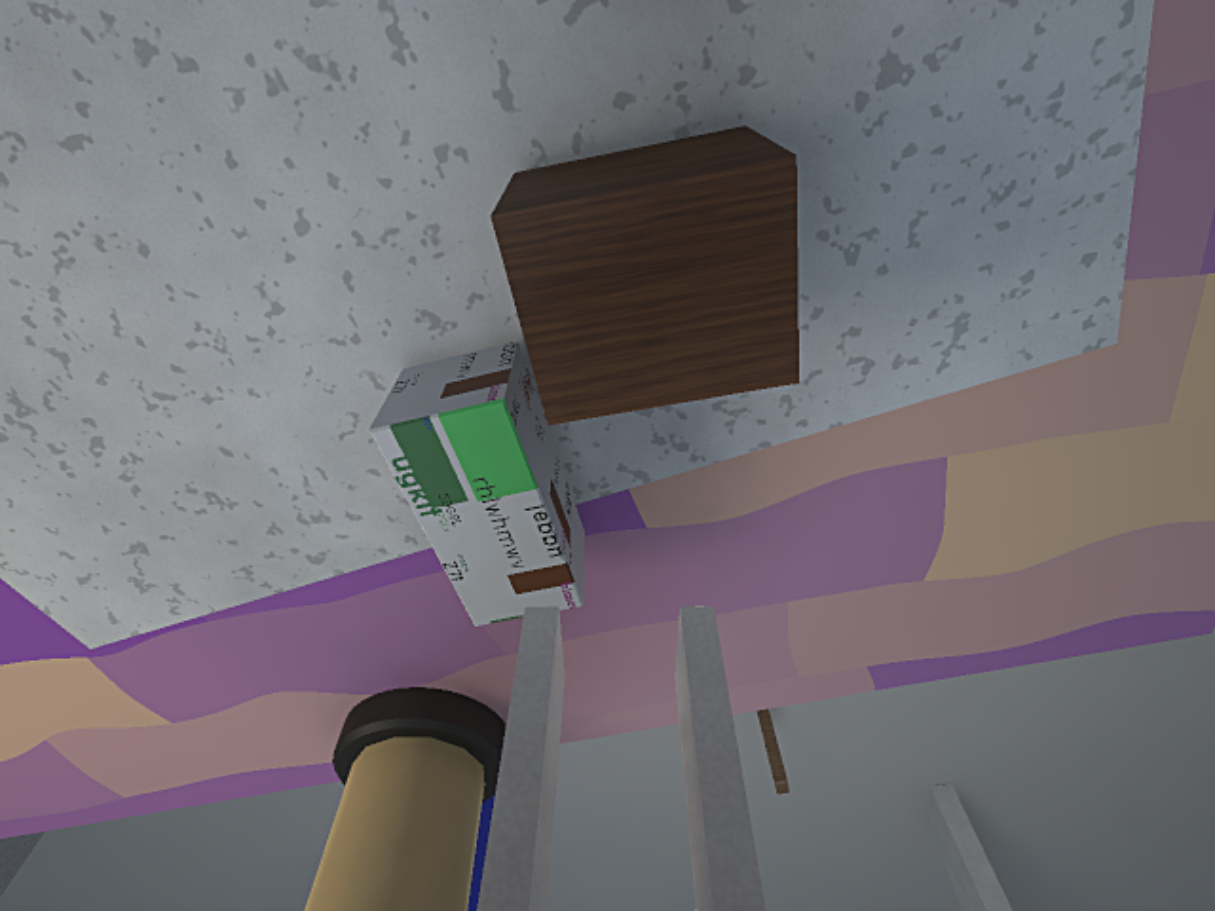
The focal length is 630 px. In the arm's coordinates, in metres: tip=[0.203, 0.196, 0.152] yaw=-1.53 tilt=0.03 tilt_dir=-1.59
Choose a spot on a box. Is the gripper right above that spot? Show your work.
Box: pixel (485, 483)
Where the gripper would land: (607, 377)
Gap right in the picture: about -0.039 m
Gap up in the picture: about -0.041 m
Picture right, in the arm's axes = (cos(yaw), sin(yaw)) = (cos(-1.53), sin(-1.53)) = (0.041, -0.999)
Picture up, in the arm's axes = (-sin(yaw), cos(yaw)) = (0.999, 0.041)
Move = gap right * picture right + gap up * picture up = -0.039 * (0.041, -0.999) + (-0.041) * (0.999, 0.041) = (-0.043, 0.037) m
Target = tip + move = (0.203, 0.196) + (-0.043, 0.037) = (0.160, 0.233) m
Length of the move = sqrt((-0.043)^2 + 0.037^2) = 0.057 m
Lined up (within 0.02 m)? 0.057 >= 0.02, so no
